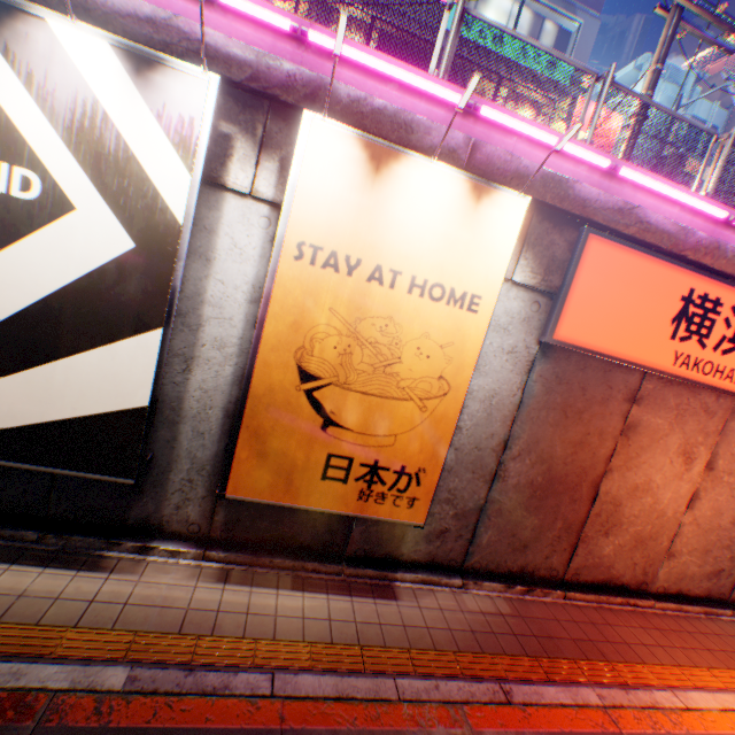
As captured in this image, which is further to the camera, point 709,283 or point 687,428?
point 687,428

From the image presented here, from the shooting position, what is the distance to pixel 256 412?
14.1 ft

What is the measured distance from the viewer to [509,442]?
5.77 meters

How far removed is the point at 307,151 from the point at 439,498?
5041mm

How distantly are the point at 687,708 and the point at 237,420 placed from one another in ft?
23.1

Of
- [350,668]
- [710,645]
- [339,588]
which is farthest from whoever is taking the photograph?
[710,645]

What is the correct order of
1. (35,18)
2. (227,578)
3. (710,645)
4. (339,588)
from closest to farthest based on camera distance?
(35,18)
(227,578)
(339,588)
(710,645)

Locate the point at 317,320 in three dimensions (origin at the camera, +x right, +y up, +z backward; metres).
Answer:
(-0.57, 0.53, -4.20)

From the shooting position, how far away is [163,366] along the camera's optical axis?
403cm

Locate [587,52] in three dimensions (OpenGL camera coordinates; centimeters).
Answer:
(917, 1314, -1532)

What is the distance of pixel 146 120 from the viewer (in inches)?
139

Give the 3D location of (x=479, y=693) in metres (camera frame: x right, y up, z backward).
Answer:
(1.31, -3.81, -4.30)

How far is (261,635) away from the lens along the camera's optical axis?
427 cm

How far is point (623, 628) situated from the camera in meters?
6.11

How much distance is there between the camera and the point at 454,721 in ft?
12.9

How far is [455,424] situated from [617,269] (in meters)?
3.33

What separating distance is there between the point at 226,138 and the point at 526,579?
800cm

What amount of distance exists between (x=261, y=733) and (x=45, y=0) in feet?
23.8

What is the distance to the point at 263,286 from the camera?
4.66 metres

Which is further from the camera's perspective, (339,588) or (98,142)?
(339,588)

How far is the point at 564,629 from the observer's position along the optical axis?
225 inches

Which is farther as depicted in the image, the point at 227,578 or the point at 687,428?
the point at 687,428

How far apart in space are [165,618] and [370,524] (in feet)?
9.13
